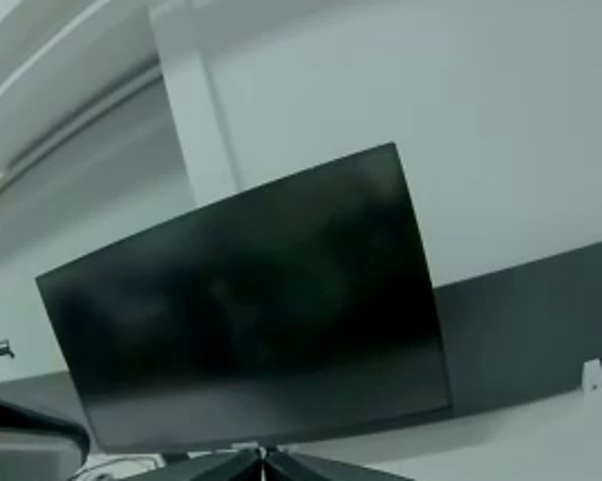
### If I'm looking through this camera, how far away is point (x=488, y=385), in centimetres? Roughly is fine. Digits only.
51

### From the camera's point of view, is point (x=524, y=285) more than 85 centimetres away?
No

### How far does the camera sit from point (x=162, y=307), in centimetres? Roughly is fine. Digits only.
45

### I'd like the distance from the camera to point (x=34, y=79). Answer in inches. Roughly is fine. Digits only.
30

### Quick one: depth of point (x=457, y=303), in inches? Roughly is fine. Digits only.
20

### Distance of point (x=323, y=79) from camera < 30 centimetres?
No

